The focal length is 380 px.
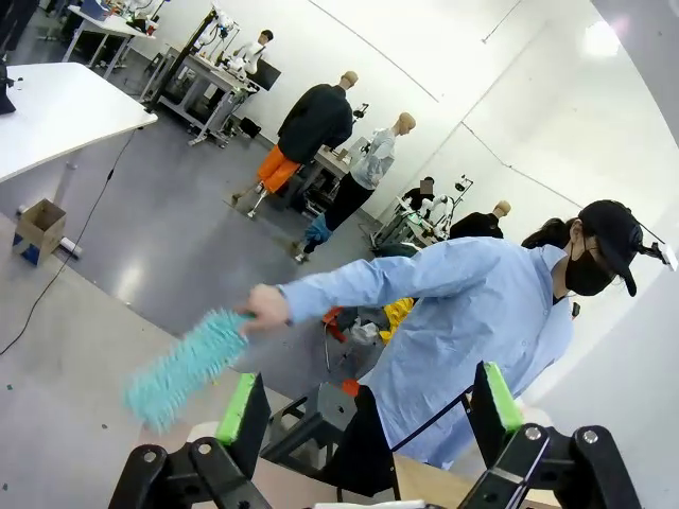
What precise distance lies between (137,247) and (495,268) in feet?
7.17

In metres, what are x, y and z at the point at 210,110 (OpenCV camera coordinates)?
(-1.828, -2.174, 4.565)

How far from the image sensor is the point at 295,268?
3.41 m

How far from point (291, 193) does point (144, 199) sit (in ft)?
6.43

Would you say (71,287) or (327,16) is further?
(327,16)

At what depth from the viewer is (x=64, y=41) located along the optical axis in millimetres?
3377

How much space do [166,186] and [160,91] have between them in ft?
5.35

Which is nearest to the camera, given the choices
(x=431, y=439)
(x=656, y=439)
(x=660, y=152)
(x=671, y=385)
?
(x=431, y=439)

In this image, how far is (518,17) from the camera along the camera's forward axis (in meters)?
4.76

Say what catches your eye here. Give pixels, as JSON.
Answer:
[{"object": "duster", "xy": [180, 365]}]

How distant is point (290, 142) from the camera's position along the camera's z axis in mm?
3228

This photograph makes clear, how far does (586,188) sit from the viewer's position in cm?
416.5

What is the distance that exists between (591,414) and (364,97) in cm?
525.6

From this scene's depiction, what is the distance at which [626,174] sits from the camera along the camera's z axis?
11.916ft

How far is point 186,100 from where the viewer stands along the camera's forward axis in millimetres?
4095

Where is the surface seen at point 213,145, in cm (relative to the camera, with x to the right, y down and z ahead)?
(-168.4, -161.0, 442.9)

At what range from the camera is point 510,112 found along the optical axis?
5.69 meters

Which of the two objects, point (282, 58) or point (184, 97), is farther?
point (282, 58)
